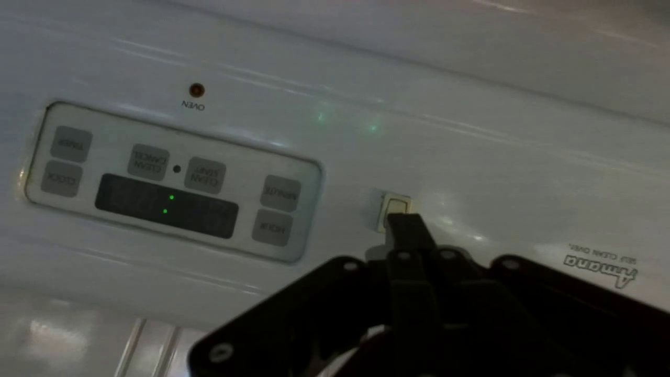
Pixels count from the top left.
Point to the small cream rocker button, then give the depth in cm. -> (x=396, y=204), 19.8 centimeters
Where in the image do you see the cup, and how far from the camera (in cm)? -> I can't see the cup here.
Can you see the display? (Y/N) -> Y
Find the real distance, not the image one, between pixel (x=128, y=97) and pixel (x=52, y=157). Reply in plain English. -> Straight line: 4.9 centimeters.
